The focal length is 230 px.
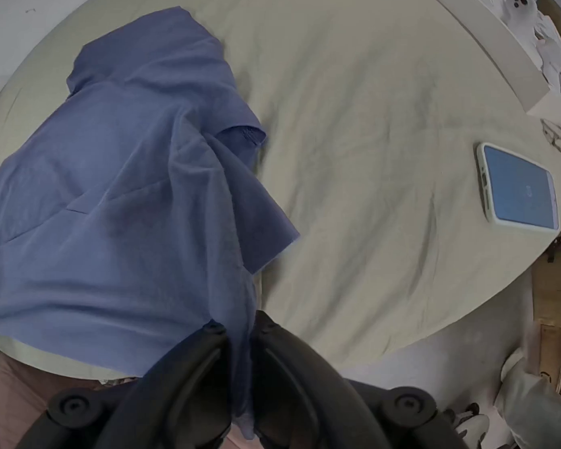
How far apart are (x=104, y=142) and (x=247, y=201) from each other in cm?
15.7

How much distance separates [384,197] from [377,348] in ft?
0.353

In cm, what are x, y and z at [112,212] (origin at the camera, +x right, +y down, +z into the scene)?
(-13.1, -0.9, 14.6)

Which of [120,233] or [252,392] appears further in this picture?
[120,233]

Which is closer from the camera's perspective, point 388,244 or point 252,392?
point 252,392

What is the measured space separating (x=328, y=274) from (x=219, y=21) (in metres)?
0.306

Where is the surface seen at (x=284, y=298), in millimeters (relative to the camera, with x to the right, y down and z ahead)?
(4, 50, 150)

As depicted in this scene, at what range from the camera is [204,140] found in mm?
149

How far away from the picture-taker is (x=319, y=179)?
16.2cm

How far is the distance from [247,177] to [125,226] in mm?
103

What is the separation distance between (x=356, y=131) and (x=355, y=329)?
5.73 inches

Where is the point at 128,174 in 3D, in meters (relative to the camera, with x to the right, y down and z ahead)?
(-0.119, -0.040, 0.150)

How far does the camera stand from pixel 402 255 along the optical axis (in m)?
0.150

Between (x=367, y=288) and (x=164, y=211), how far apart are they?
0.516 ft

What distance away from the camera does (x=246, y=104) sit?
17.6 centimetres

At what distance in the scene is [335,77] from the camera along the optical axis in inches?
6.97

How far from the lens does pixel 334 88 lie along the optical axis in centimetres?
17.5

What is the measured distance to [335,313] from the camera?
0.146 metres

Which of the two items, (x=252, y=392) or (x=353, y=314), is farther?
(x=353, y=314)

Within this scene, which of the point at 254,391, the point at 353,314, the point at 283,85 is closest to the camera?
the point at 254,391

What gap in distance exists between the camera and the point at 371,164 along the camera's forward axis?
162mm

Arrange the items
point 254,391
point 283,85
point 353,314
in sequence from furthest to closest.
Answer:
point 283,85
point 353,314
point 254,391

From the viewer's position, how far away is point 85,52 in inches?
6.79
